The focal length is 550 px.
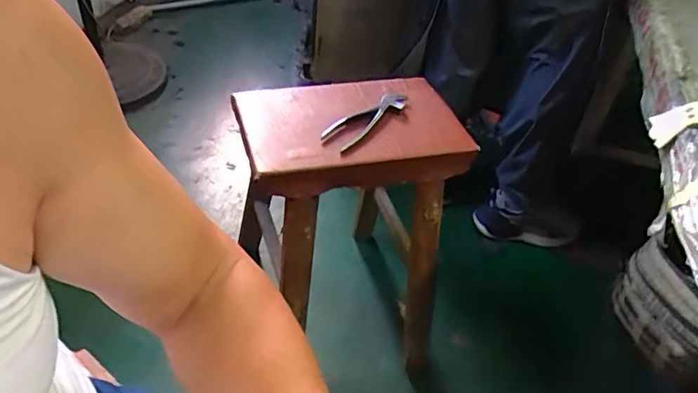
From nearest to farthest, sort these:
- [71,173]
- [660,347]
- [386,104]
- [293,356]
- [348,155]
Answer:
[71,173] < [293,356] < [348,155] < [386,104] < [660,347]

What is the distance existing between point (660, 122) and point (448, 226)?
81.5cm

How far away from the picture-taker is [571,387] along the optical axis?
48.43 inches

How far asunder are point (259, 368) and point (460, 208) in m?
1.13

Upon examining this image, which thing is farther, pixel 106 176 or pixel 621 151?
pixel 621 151

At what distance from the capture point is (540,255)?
1.33 metres

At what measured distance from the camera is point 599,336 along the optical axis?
3.979 feet

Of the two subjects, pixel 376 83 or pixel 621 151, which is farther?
pixel 621 151

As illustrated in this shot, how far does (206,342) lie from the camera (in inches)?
14.56

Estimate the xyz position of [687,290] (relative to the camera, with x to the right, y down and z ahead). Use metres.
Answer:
(0.627, 0.174, 1.014)

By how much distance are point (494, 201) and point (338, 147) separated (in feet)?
2.03

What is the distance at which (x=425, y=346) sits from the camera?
3.528 feet

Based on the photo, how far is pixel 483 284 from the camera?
1337 millimetres

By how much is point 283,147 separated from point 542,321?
0.79 metres

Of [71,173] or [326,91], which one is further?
[326,91]

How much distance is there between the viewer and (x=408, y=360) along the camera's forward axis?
43.61 inches

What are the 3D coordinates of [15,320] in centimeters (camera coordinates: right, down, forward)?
(-15.4, 5.7, 25.2)

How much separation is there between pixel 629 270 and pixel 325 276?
669mm

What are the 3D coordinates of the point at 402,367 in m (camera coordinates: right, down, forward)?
(0.108, 0.349, 1.118)

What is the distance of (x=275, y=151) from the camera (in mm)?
839

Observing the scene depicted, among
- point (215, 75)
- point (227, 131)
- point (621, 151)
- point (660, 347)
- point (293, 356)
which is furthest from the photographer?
point (215, 75)

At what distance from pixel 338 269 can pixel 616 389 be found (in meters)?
0.66

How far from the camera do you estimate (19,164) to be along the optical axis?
0.23 metres
